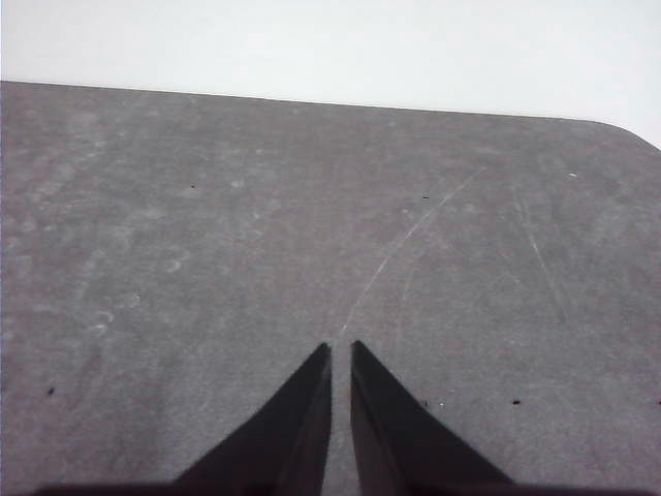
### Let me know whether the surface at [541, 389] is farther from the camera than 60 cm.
No

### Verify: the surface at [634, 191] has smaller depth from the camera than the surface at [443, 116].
Yes

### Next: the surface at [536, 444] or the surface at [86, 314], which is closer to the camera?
The surface at [536, 444]

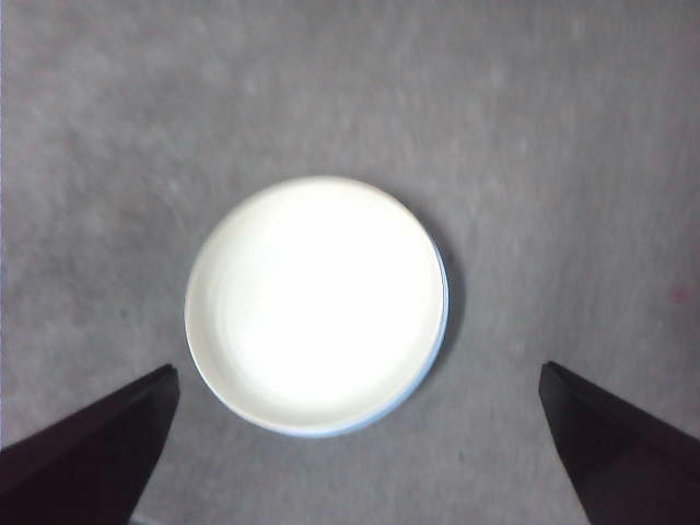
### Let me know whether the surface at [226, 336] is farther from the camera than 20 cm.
Yes

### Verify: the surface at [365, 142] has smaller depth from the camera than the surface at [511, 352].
No

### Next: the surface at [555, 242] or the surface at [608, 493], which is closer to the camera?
The surface at [608, 493]

